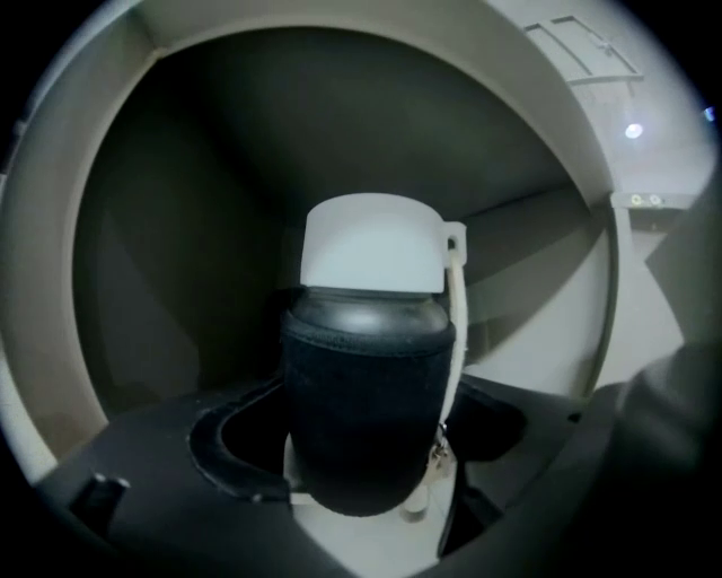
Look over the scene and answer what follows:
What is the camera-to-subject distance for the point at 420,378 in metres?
0.07

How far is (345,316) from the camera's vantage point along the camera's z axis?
77 millimetres

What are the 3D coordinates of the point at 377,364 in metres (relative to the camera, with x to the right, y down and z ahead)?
(0.006, 0.032, 0.070)

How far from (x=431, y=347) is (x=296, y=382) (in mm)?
72

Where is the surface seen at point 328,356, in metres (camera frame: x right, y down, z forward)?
(-0.015, 0.029, 0.072)

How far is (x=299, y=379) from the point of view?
0.08 m

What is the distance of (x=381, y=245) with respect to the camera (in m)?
0.08

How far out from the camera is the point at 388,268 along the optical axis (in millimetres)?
80

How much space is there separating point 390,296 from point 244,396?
9.0 cm

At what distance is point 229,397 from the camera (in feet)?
0.20

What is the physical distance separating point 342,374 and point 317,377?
13mm

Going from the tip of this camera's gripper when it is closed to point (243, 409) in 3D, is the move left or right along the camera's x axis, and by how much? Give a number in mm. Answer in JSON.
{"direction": "left", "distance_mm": 63}

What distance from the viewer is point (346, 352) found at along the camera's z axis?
0.07m

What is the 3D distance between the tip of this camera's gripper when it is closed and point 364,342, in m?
0.05

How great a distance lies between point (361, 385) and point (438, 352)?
0.04 meters

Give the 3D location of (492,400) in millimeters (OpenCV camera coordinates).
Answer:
(62, 53, 62)

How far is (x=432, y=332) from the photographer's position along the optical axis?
0.261ft

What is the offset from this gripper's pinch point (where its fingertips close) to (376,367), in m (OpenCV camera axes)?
(-0.002, -0.020, -0.040)

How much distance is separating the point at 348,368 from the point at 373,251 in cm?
5.5

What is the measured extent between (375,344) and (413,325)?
0.069 ft

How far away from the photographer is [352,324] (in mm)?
75
